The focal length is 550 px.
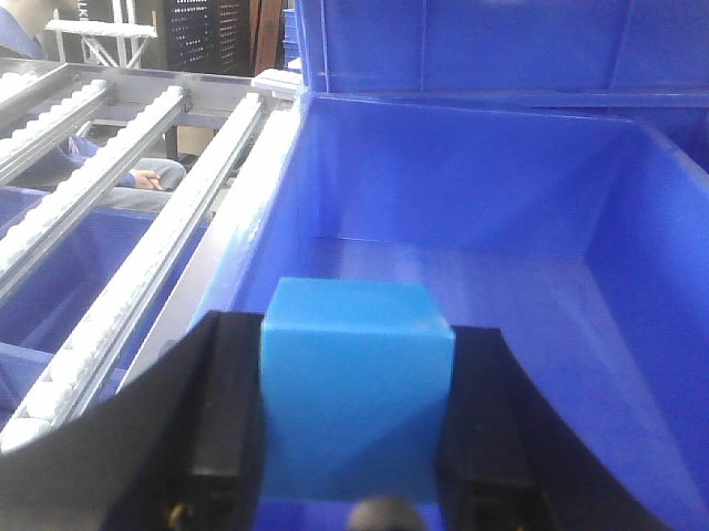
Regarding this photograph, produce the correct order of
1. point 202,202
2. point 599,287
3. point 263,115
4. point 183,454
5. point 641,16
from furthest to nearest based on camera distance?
point 263,115
point 202,202
point 599,287
point 641,16
point 183,454

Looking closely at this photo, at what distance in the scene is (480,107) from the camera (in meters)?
0.562

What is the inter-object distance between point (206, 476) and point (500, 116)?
1.751 feet

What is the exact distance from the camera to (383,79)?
0.565m

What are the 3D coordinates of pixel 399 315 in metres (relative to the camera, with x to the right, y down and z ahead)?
(0.011, 0.014, 0.100)

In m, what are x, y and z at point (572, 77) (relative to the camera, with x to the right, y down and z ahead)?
(0.232, -0.163, 0.550)

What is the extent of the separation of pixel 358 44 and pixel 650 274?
34.7 cm

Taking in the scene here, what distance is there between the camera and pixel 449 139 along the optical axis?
568 millimetres

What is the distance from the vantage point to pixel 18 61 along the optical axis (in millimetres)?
1085

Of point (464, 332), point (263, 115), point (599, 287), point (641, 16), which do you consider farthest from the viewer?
point (263, 115)

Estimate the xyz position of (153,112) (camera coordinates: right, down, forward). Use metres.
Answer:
(-0.332, -0.229, 0.975)

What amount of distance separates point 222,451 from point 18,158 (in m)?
0.908

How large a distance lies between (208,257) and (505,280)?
1.027 ft

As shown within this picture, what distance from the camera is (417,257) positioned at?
61.6 centimetres

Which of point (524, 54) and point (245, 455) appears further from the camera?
point (524, 54)

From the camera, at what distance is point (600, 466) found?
7.5cm

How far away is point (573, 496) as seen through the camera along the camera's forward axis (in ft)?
0.224

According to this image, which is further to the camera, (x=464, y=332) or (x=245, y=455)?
(x=464, y=332)

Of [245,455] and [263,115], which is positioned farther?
[263,115]

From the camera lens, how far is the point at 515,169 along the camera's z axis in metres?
0.577

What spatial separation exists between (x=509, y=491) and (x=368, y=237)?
1.845 feet

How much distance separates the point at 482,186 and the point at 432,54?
148mm

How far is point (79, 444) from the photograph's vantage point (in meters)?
0.070
